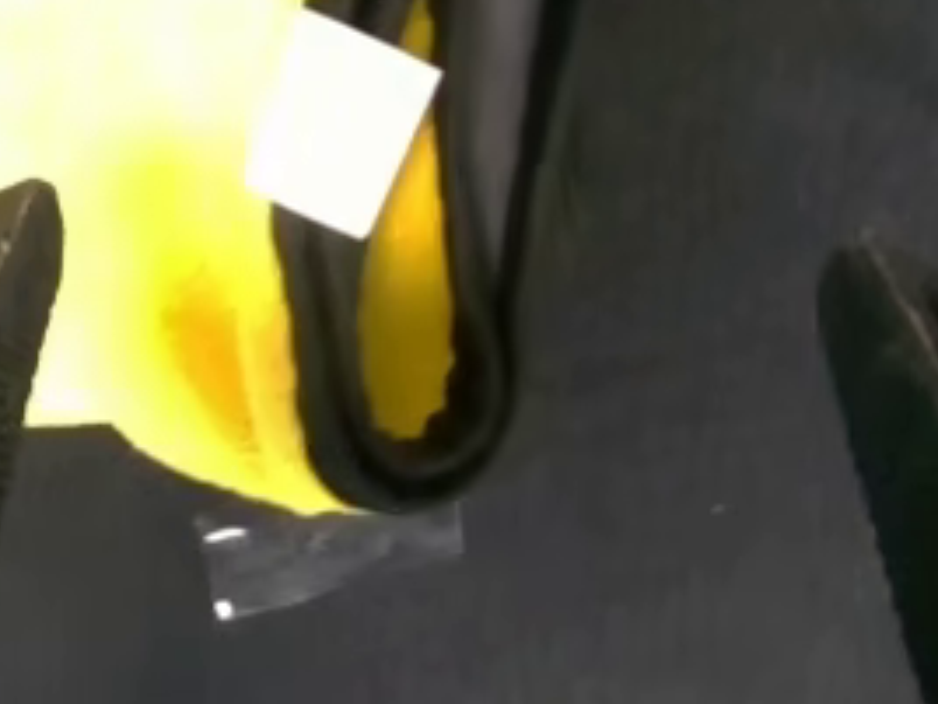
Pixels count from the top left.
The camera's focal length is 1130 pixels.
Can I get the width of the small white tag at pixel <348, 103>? 1.0 in
